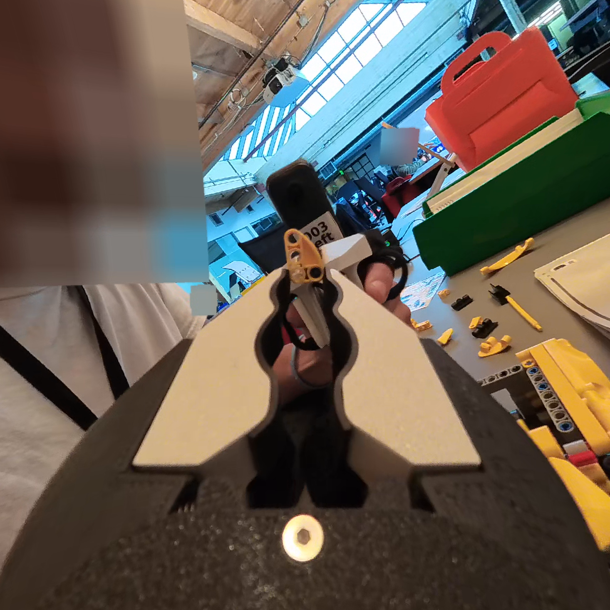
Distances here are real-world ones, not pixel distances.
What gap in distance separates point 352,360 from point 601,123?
0.500 metres

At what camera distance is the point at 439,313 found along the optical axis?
0.450 metres

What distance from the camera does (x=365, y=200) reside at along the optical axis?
4883 mm

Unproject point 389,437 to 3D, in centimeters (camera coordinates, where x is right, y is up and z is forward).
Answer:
(1.7, -2.7, 6.7)

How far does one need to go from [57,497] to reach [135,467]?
0.041 feet

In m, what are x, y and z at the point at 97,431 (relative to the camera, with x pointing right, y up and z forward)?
(-0.043, -0.026, 0.070)

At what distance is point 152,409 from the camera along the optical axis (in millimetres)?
75

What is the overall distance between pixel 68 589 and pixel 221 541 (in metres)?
0.020

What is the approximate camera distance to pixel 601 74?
1140 millimetres

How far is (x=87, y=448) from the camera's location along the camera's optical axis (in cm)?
6.7

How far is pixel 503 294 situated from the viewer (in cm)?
37.5

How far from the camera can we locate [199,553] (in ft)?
0.157

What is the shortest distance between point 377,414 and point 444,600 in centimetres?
3.3

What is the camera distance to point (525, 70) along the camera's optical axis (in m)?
0.822

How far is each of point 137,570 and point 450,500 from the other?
0.163 feet

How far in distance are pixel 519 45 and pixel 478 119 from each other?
16.7 centimetres

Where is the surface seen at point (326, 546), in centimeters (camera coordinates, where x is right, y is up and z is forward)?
(0.3, -3.5, 4.9)

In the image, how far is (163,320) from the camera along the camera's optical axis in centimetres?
41.2
